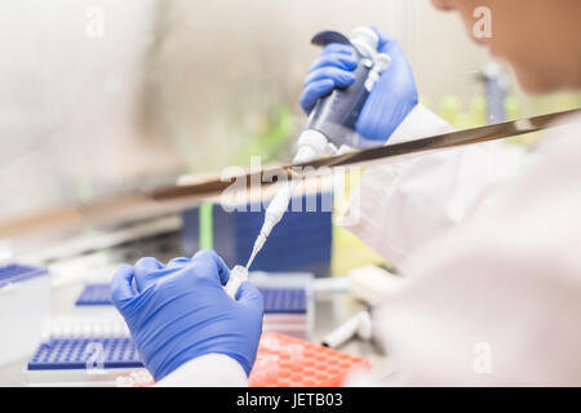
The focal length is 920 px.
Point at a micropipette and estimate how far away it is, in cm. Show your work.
Pixel: (331, 118)
Edge pixels: (248, 267), (375, 32)
Size in pixels = √((375 - 248)² + (267 - 32)²) = 267 px
True size ≈ 25.0 cm
Depth = focal length · true size / size in pixels = 920 · 25.0 / 267 = 86.1 cm
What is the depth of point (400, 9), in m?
0.964
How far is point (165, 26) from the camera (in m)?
1.224
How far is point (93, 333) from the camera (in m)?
0.936
